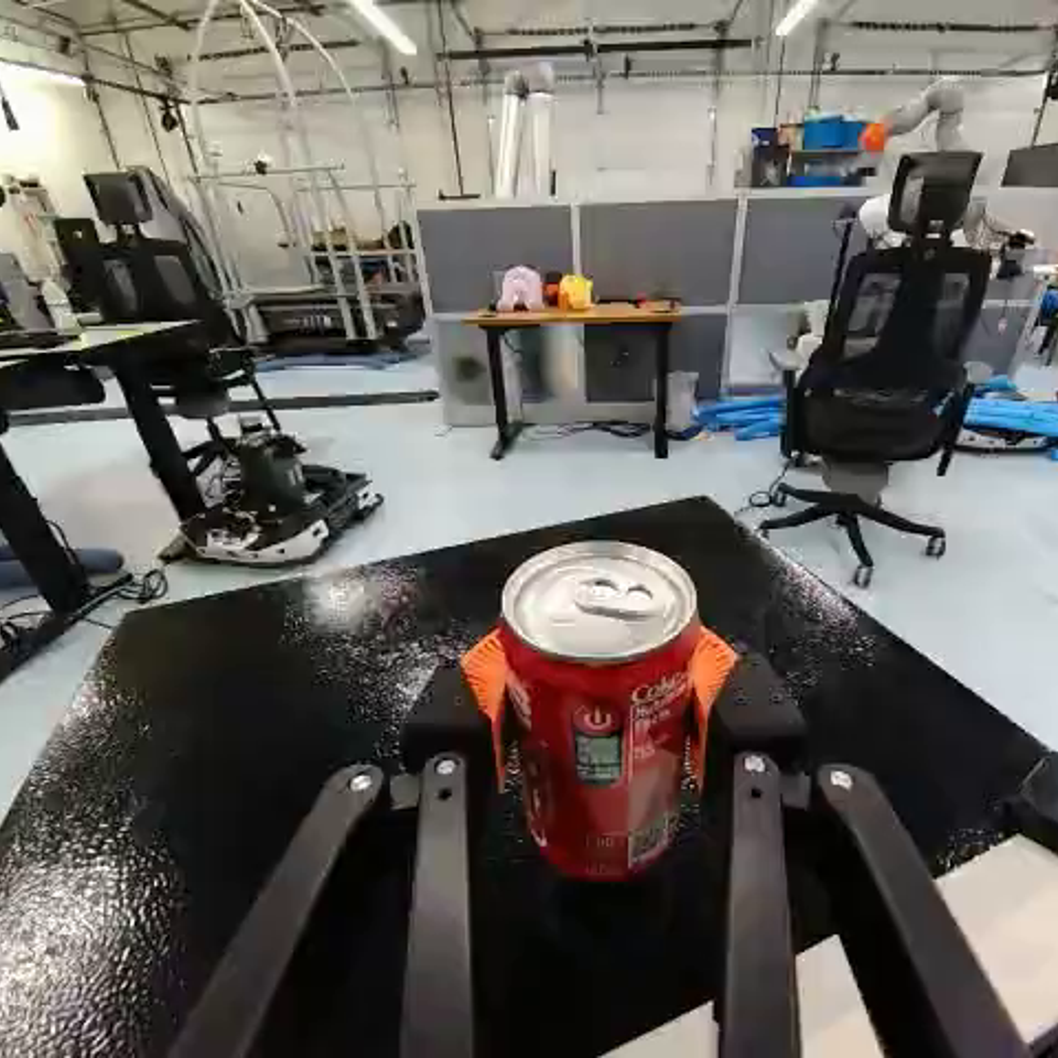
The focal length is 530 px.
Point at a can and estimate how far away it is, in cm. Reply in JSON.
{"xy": [598, 633], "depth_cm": 14.1}
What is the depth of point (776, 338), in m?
2.961
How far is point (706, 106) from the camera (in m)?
5.931
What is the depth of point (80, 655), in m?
1.526
